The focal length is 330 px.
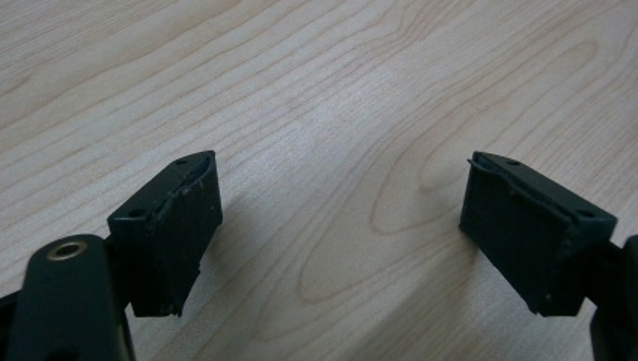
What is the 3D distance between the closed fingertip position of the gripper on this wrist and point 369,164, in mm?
11

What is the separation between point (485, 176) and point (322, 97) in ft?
0.22

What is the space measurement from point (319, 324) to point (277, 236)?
0.03 metres

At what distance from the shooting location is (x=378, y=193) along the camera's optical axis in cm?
11.0

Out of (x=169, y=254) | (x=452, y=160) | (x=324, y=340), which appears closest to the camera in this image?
(x=169, y=254)

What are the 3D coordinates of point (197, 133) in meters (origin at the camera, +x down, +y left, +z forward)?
(-0.017, 0.044, 0.119)

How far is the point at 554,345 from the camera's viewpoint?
89 mm

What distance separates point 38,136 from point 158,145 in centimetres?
4.5

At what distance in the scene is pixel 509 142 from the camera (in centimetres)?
11.7

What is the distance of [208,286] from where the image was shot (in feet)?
0.32

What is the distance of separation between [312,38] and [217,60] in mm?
40

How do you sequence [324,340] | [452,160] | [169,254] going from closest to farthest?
[169,254]
[324,340]
[452,160]

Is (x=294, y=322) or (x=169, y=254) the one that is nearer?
(x=169, y=254)

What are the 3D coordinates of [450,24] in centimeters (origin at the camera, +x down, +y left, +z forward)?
(-6.8, -5.7, 14.0)

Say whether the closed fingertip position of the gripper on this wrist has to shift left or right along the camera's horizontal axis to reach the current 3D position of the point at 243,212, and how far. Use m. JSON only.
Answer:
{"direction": "left", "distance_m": 0.035}

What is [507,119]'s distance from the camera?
4.76 inches

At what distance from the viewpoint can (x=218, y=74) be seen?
13.0cm

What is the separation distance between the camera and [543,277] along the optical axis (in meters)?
0.07

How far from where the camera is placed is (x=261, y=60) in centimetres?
13.3

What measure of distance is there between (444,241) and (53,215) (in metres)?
0.13

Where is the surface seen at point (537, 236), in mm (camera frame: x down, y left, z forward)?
(12, -47, 70)

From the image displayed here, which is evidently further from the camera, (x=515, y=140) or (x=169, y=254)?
(x=515, y=140)

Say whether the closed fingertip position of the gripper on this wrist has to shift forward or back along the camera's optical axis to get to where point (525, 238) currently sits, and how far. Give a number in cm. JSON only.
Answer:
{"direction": "back", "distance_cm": 3.8}

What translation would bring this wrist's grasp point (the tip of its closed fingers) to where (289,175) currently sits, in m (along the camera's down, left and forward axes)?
(-0.004, 0.020, 0.001)

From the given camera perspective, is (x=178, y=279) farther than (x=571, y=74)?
No

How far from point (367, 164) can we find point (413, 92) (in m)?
0.04

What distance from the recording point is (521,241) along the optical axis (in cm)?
7.5
